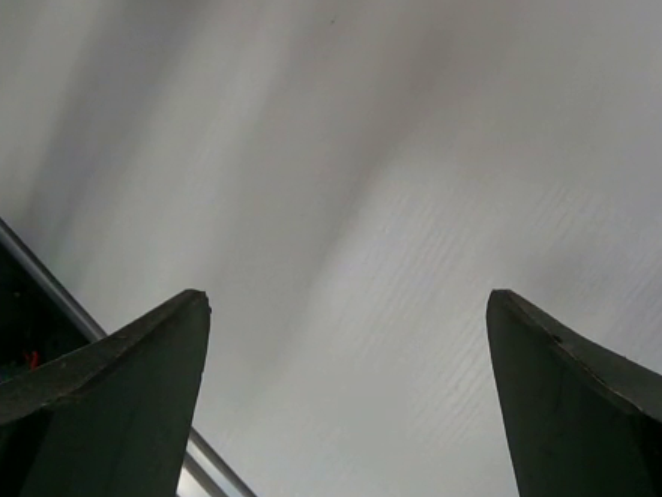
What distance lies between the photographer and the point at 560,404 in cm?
9.8

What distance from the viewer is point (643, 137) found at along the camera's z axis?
0.27 m

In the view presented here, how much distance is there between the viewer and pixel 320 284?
353 mm

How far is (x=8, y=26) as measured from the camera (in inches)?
19.54

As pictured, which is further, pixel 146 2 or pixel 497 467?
pixel 146 2

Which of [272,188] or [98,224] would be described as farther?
[98,224]

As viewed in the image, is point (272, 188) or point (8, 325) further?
point (8, 325)

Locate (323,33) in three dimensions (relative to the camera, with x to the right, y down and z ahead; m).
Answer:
(-0.004, -0.129, 0.348)

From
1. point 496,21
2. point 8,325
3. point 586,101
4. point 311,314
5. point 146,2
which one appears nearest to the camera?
point 586,101

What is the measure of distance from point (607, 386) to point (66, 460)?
0.249 feet

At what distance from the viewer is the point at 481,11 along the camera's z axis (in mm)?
301

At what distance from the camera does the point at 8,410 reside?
7.7 cm

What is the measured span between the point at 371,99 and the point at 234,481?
25.5 centimetres

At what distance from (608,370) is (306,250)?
0.892 ft

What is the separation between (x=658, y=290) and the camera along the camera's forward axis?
264mm

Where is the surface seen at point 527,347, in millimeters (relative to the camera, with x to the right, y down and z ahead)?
(39, 20, 116)

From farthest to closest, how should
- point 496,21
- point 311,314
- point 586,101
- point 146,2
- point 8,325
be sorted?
point 8,325 > point 146,2 > point 311,314 > point 496,21 > point 586,101

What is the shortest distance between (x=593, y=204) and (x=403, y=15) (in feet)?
0.48

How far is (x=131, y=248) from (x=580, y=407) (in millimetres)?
385

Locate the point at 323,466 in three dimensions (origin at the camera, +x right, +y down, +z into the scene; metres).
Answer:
(-0.004, 0.129, 0.355)

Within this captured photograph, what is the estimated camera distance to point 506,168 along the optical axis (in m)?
0.30

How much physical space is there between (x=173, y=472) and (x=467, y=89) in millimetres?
247

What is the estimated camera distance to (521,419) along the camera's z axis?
12.1 centimetres
